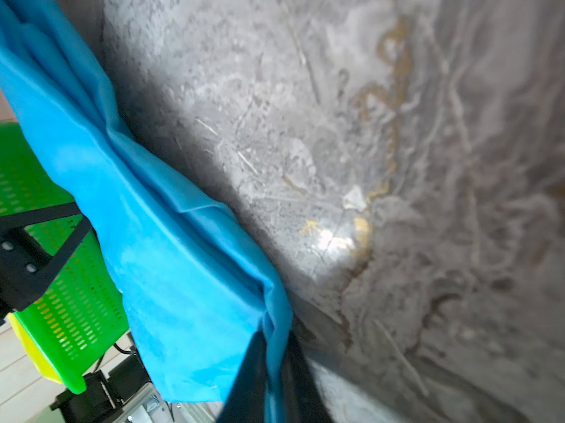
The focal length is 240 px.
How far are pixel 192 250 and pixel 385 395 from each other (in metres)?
0.08

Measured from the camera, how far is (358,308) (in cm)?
7.0

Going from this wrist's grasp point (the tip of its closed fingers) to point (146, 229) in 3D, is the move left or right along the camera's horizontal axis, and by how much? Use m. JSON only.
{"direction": "left", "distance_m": 0.056}

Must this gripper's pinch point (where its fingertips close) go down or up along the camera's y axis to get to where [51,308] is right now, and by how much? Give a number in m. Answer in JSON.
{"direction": "down", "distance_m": 0.058}

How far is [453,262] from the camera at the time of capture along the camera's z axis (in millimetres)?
49

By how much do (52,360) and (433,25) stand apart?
0.43 metres

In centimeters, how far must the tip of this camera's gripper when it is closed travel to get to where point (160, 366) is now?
12.3

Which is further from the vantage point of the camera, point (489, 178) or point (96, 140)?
point (96, 140)

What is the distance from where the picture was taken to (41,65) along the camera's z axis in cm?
9.2

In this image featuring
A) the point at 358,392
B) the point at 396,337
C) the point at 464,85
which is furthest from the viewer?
the point at 358,392

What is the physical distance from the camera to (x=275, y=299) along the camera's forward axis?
8.3 cm

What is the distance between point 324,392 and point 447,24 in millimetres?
118

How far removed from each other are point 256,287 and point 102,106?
89 millimetres

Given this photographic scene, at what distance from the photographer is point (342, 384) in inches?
3.55

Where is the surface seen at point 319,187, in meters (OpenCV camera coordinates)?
(0.010, -0.006, 0.062)

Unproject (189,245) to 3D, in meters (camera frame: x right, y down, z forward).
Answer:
(-0.035, 0.012, 0.088)

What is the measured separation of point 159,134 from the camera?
104 mm

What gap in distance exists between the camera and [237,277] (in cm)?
8.8

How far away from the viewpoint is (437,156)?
4.4cm

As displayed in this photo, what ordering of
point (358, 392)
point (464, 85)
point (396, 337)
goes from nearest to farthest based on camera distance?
point (464, 85)
point (396, 337)
point (358, 392)

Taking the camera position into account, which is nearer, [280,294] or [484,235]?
[484,235]

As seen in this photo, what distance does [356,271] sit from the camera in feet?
0.21

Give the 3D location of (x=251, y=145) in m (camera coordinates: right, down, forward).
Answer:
(-0.009, -0.019, 0.072)

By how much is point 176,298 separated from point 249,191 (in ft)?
0.22

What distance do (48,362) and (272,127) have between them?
40.6 centimetres

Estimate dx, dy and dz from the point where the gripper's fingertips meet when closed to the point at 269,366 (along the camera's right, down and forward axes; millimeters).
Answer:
(-4, -3, -18)
